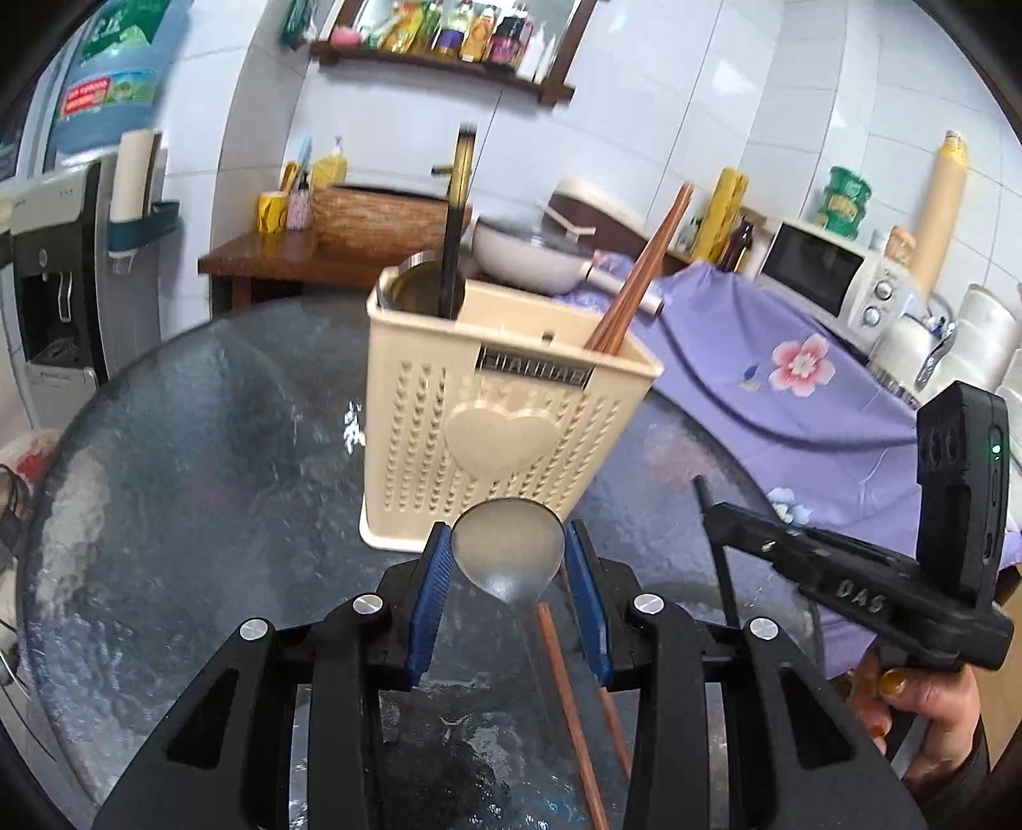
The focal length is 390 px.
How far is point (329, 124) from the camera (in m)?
0.779
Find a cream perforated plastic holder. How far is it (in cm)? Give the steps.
Pixel: (505, 425)
Edge pixels: (367, 413), (628, 422)
Span in pixels = sqrt((628 - 367)^2 + (422 - 413)^2) = 261 px
True span: about 13.0 cm
Distance = focal length * true span / span in pixels = 390 * 13.0 / 261 = 19.4 cm
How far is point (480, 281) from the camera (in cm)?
80.3
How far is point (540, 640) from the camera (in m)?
0.213
